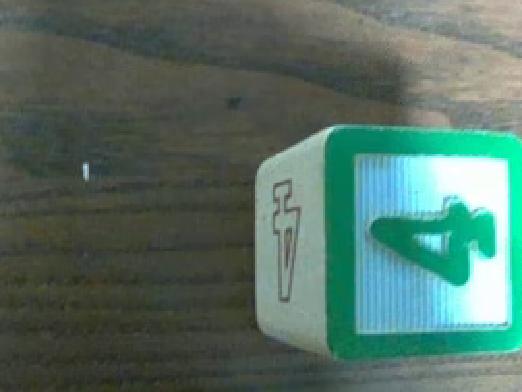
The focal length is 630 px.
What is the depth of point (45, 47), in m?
0.100
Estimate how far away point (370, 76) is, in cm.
11.3
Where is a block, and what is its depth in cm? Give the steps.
Location: (393, 228)
Opposite edges: (394, 128), (394, 356)
Apparent span = 356 - 128 = 228 px
Actual span ≈ 2.9 cm
Depth = focal length * actual span / apparent span = 630 * 2.9 / 228 = 8.0 cm
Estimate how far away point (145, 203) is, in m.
0.102
